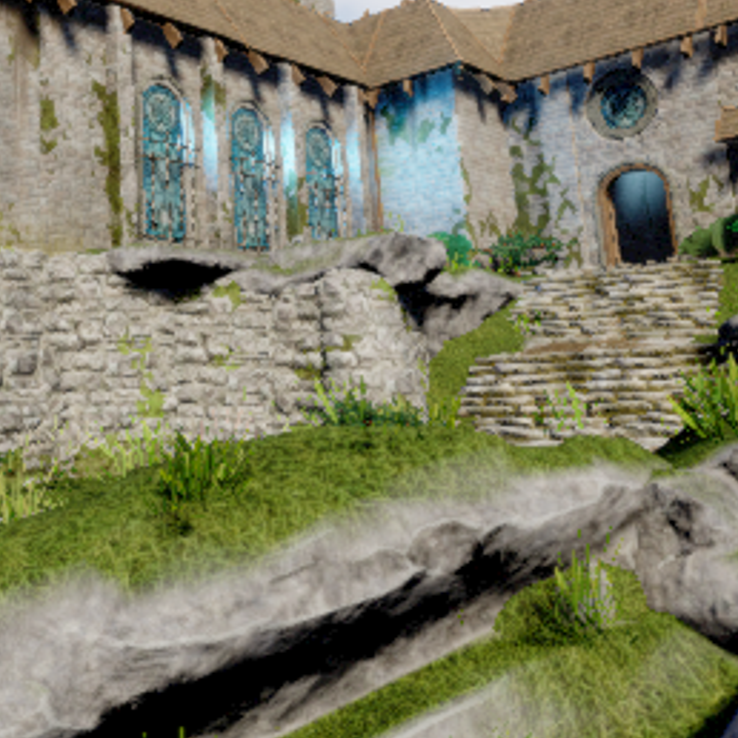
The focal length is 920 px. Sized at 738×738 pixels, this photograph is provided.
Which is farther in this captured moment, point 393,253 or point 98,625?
point 393,253

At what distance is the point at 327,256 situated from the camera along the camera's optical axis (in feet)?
59.9

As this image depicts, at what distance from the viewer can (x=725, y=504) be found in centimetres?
804

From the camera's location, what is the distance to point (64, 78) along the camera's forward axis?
59.2 ft

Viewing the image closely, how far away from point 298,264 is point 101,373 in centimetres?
446

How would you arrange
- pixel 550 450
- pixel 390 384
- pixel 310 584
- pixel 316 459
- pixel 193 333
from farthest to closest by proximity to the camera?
pixel 193 333 > pixel 390 384 > pixel 550 450 > pixel 316 459 > pixel 310 584

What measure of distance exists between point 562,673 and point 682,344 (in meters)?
13.3

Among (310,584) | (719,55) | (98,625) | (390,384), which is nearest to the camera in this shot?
(98,625)

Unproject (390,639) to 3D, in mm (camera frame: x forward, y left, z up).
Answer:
(7576, -97, -1993)

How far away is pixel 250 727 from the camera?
722cm

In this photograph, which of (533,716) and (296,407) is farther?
(296,407)

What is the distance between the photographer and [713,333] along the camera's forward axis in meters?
19.7

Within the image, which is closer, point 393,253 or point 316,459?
point 316,459

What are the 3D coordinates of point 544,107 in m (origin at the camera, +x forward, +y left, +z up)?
(27.23, -5.11, 7.85)

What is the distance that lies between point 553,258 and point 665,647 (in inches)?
751

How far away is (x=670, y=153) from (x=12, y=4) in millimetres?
17491

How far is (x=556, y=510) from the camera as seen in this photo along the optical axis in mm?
7756

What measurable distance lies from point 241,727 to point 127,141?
1455cm

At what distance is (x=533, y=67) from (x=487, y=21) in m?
3.09

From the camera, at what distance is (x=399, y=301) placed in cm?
1890

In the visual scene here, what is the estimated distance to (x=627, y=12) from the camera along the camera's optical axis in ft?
86.1

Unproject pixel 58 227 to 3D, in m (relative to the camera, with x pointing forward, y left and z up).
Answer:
(17.86, 6.38, 2.89)

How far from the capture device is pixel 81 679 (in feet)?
20.5
